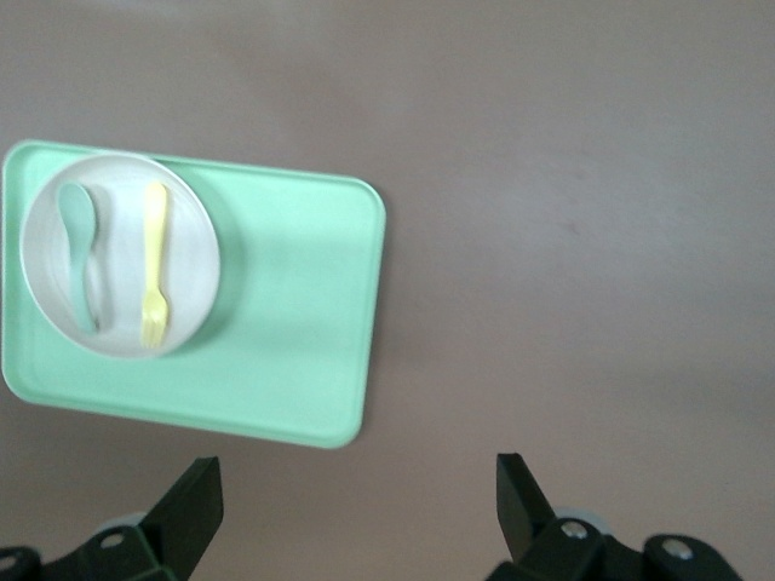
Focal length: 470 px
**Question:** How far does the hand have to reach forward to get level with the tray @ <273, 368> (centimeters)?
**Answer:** 30.3 cm

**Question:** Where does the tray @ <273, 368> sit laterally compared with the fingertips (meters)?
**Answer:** left: 0.104 m

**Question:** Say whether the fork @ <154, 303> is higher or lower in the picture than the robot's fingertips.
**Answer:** higher

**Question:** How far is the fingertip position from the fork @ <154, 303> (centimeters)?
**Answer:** 37.7 cm

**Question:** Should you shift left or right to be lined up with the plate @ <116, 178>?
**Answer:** left

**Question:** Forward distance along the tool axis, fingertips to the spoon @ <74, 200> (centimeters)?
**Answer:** 29.8 cm

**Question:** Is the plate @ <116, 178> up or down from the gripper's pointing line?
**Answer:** up

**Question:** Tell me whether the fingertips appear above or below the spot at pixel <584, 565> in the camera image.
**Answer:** above

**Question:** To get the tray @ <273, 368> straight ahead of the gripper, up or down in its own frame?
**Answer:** down

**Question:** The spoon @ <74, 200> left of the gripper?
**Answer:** yep

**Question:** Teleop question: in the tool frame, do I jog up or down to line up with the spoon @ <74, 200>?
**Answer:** up

